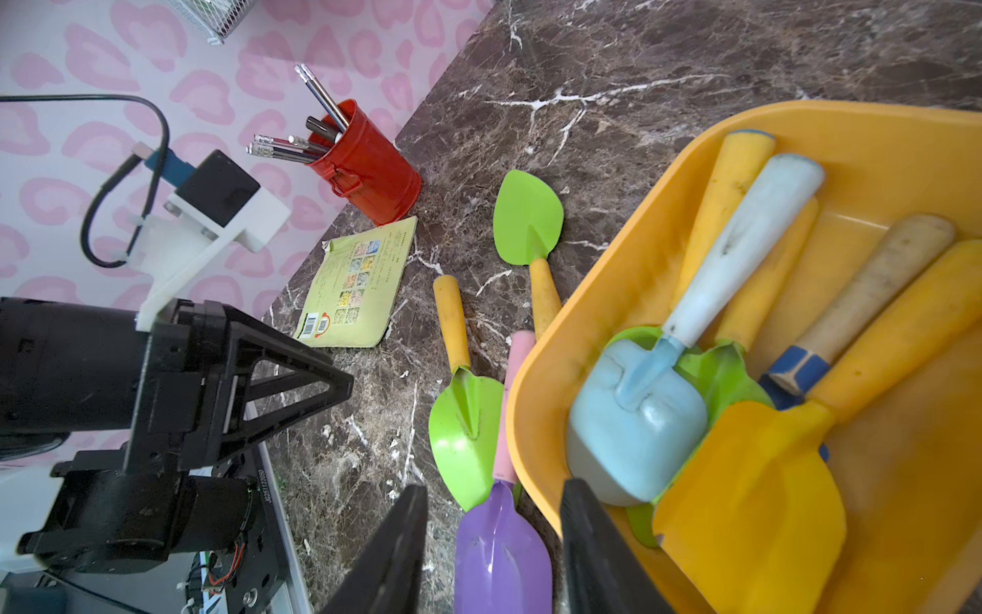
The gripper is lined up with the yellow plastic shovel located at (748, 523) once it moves 11.3cm right and 5.7cm down.
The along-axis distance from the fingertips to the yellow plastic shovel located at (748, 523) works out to 3.3cm.
